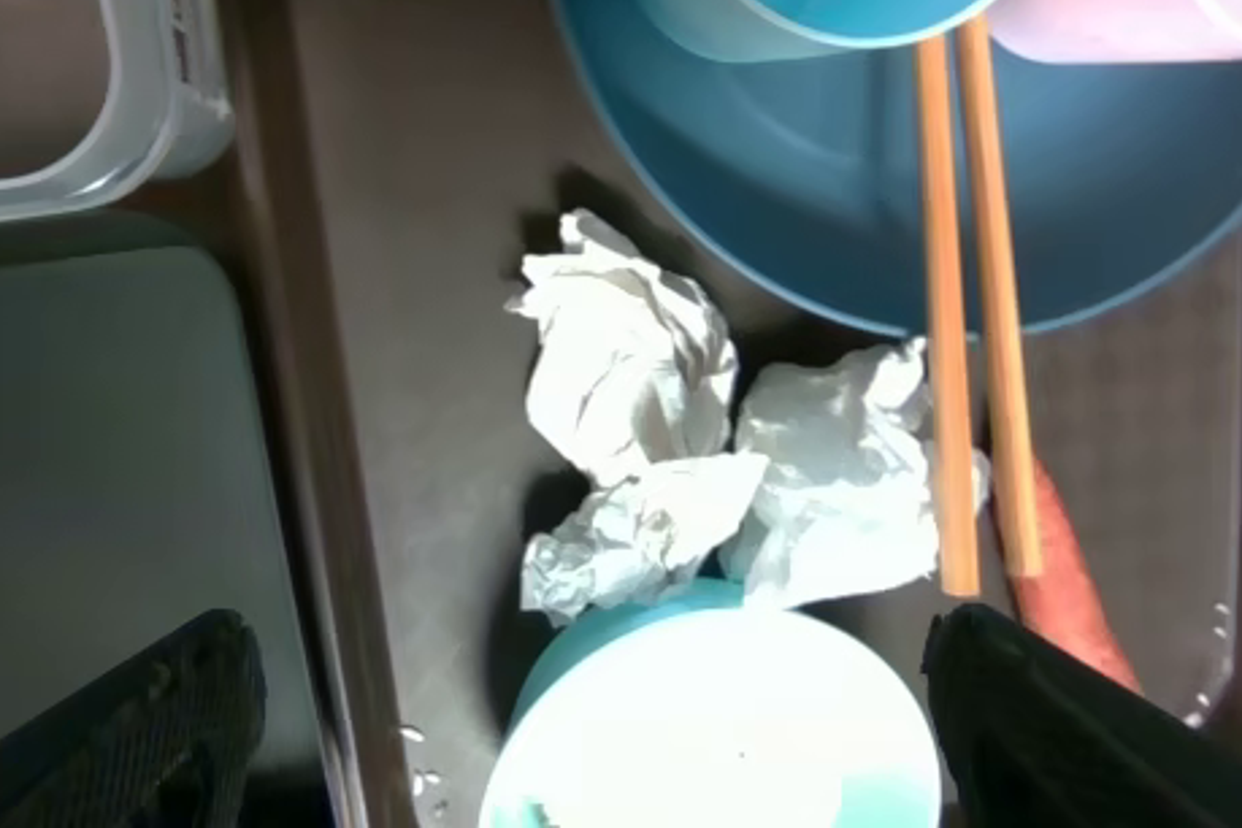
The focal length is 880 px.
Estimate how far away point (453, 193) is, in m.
0.233
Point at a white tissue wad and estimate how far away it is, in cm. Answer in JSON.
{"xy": [639, 358], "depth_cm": 22.0}
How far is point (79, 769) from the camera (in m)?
0.063
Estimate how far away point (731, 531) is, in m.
0.218
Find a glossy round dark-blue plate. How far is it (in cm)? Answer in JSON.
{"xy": [1151, 147], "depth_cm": 22.9}
